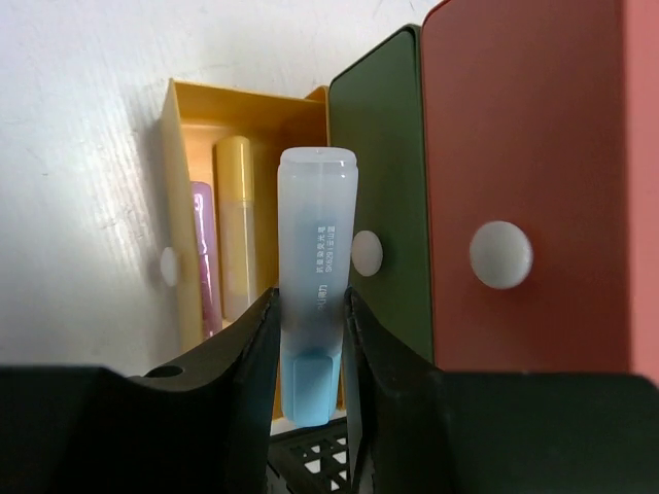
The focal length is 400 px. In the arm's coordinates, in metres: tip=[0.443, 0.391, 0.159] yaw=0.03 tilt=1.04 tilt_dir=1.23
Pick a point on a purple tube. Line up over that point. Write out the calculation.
Purple tube: at (202, 192)
Going straight down, the gripper lands at: (312, 297)
Offset right in the image ≈ -0.009 m
Offset up in the image ≈ 0.060 m
Image right, in the arm's axes = (cos(yaw), sin(yaw)) = (cos(0.03), sin(0.03)) = (1.000, 0.030)
Image up, in the arm's axes = (-sin(yaw), cos(yaw)) = (-0.030, 1.000)
Move = offset right × image right + offset up × image up = -0.009 × (1.000, 0.030) + 0.060 × (-0.030, 1.000) = (-0.011, 0.060) m
Goal = tip + move = (0.443, 0.391) + (-0.011, 0.060) = (0.432, 0.451) m
Distance to move = √((-0.011)² + 0.060²) = 0.061 m
Lined up before moving (within 0.02 m)? 0.061 ≥ 0.02, so no
